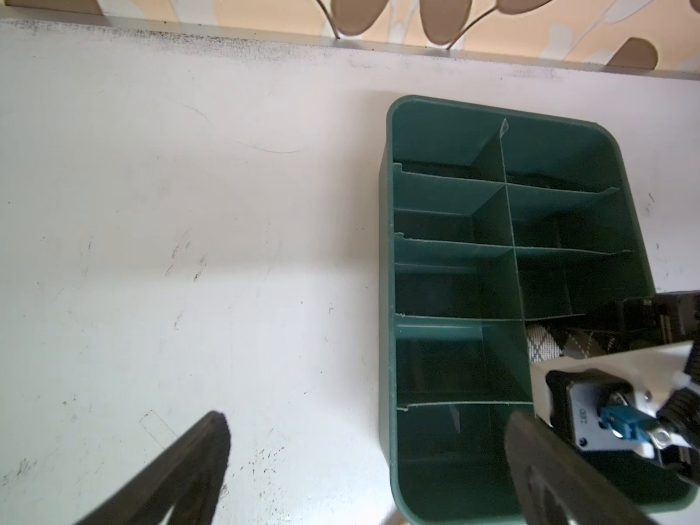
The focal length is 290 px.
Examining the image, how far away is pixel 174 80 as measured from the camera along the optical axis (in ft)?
1.096

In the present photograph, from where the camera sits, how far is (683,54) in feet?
1.429

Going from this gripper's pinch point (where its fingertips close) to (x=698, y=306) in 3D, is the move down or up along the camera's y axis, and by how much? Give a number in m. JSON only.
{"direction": "up", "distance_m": 0.026}

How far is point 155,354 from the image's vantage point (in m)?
0.262

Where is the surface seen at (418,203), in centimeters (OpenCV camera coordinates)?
(7.3, -5.8, 30.4)

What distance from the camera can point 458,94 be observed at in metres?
0.375

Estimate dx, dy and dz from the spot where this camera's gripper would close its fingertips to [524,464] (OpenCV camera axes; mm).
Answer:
(45, 4, -13)

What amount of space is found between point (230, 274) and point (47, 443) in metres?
0.173

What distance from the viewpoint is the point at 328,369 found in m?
0.272

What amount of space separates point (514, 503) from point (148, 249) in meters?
0.356

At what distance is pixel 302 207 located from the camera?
12.23 inches

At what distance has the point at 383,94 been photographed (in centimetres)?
36.1

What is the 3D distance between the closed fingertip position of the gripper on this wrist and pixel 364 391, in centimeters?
18.6

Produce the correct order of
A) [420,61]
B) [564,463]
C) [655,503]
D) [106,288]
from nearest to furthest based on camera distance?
[564,463]
[655,503]
[106,288]
[420,61]

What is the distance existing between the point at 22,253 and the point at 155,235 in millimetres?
103

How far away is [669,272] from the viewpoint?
0.338 meters

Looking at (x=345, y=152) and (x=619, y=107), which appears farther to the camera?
(x=619, y=107)

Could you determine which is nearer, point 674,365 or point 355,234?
point 674,365

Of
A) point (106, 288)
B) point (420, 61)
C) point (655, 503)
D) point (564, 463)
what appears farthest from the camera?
point (420, 61)

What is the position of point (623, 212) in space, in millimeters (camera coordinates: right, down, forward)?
(256, -44, 256)

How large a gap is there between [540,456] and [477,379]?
0.754 ft

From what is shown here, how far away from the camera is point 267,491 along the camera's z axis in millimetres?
243

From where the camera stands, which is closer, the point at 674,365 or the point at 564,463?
the point at 564,463

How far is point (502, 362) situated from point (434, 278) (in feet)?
0.317

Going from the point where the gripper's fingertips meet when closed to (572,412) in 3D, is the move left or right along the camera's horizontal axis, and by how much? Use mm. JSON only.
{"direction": "right", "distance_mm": 115}

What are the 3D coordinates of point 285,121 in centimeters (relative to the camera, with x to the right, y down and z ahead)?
(-7.1, -14.8, 33.6)
